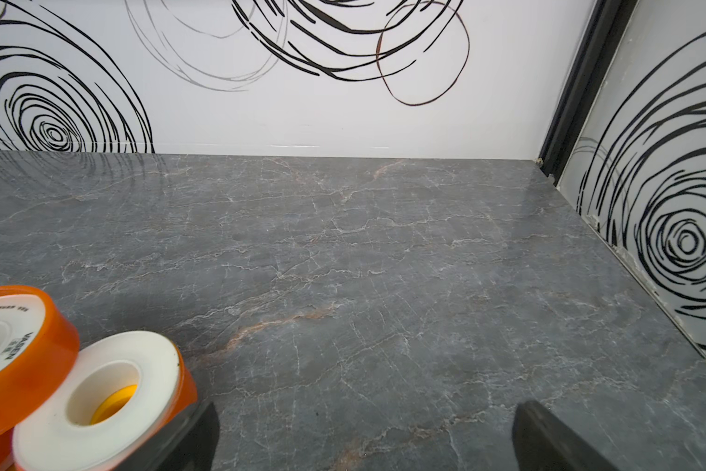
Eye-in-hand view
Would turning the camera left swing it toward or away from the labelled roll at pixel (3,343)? toward
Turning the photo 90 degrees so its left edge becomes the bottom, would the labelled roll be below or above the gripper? below
